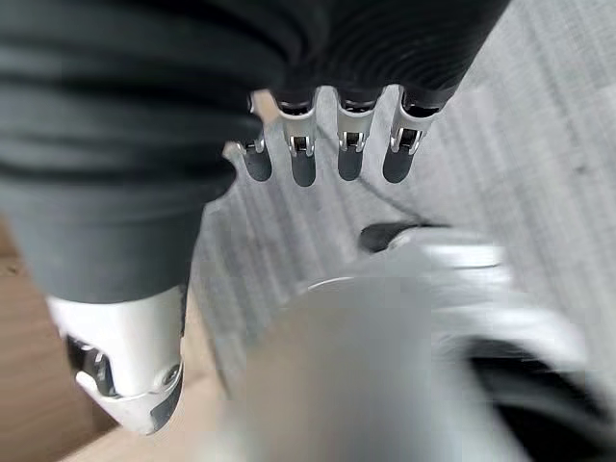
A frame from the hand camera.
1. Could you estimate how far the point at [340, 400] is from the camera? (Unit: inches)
Depth: 6.3 in.
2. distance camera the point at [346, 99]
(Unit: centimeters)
About 11.5 cm.
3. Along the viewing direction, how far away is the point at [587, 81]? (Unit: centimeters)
About 51.7 cm from the camera.
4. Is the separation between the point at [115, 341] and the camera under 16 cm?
Yes.
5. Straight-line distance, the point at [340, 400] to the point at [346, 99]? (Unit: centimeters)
14.4 cm or so.
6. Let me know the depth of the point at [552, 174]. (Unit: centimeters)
Estimated at 53.5 cm.
